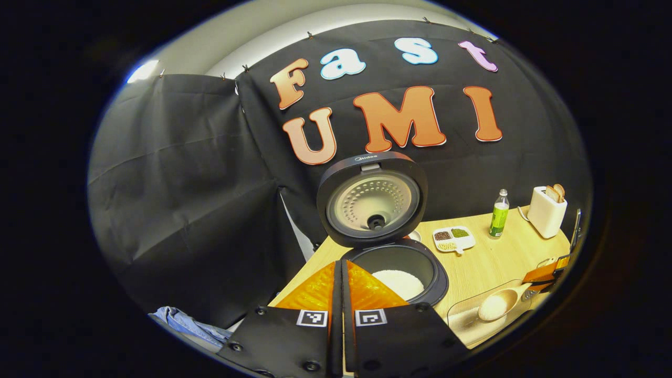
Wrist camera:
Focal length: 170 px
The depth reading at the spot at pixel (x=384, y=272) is 42 cm.
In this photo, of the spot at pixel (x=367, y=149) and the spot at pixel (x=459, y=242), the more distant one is the spot at pixel (x=367, y=149).
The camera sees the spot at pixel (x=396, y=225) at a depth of 38 cm.
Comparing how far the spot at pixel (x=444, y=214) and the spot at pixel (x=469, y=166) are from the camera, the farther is the spot at pixel (x=444, y=214).
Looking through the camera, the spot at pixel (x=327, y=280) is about 11 cm away.
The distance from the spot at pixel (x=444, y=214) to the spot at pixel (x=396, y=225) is 47 cm.
